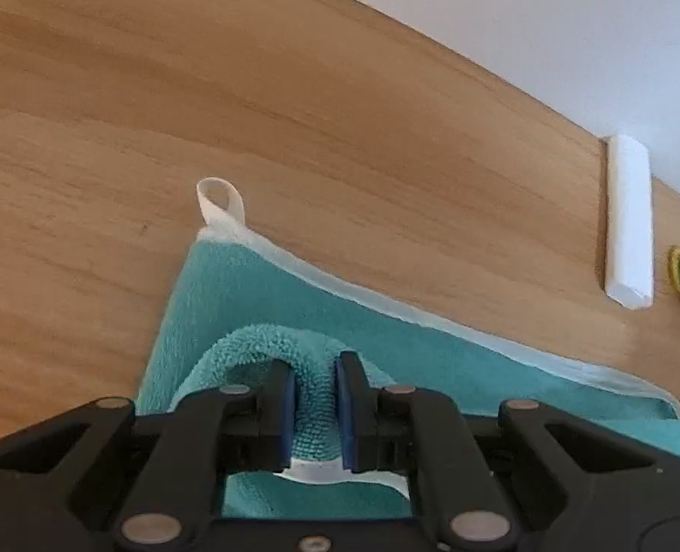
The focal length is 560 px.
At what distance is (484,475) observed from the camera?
72 millimetres

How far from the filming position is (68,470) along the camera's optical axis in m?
0.068

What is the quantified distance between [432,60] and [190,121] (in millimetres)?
151

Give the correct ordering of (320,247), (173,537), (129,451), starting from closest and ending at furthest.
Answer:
(173,537) → (129,451) → (320,247)

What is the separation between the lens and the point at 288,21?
0.255 metres

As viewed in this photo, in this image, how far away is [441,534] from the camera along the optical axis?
0.060 meters

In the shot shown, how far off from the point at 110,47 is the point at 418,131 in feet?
0.511

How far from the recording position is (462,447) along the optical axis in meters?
0.081

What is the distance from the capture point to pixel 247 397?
0.102 metres

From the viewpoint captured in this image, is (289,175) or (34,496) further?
(289,175)

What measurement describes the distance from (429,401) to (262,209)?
0.466 ft

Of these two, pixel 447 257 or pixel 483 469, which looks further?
pixel 447 257

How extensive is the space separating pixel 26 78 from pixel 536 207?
272mm

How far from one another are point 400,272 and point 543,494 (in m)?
0.181

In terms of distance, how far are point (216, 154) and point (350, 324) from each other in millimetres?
87

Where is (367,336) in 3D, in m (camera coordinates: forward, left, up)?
(0.225, -0.011, -0.024)

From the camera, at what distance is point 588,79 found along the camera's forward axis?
0.320 metres

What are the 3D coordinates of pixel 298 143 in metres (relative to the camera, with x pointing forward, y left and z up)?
(0.241, 0.018, 0.058)

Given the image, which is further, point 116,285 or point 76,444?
point 116,285

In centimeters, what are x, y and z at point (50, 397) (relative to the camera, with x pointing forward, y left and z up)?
(17.0, 9.8, -4.3)

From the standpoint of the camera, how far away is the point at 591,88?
0.329 metres

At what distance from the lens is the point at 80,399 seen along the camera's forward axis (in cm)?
17.5

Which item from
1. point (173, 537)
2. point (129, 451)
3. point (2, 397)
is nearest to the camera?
point (173, 537)
